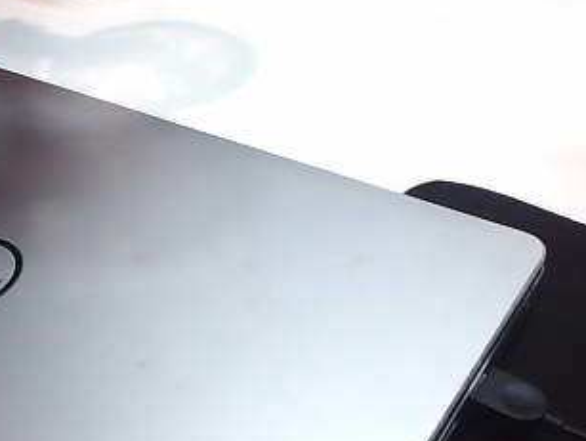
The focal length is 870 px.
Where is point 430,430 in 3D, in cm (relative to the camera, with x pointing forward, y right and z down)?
(22.9, 3.7, 5.6)

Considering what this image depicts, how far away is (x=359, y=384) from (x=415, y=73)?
0.803 feet

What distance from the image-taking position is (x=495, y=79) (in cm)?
44.3

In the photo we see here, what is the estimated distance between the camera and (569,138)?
39.8cm

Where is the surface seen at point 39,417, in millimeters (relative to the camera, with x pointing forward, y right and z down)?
(236, -68, 53)

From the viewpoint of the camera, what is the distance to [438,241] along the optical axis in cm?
29.3

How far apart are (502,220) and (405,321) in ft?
0.30

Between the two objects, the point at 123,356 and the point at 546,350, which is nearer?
the point at 123,356

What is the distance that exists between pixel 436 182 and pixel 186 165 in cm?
10.3

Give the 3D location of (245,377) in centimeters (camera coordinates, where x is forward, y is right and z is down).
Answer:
(24.6, -1.4, 4.5)

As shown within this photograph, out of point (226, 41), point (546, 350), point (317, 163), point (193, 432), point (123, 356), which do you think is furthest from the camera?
point (226, 41)

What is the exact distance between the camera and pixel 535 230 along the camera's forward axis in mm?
328

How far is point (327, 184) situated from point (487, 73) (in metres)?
0.17

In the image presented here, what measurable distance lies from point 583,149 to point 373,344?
7.27 inches

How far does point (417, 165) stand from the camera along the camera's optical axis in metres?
0.38

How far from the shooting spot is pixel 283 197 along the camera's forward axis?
1.038 ft

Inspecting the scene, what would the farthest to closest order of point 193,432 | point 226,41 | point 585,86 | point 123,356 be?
point 226,41 > point 585,86 > point 123,356 > point 193,432

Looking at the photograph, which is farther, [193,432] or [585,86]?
[585,86]

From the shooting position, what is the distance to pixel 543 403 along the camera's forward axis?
0.24 meters

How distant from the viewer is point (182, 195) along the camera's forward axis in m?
0.32

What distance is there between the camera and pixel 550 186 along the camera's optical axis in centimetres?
36.6

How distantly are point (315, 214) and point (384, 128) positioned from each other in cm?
11.1

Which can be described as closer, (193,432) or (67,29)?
(193,432)
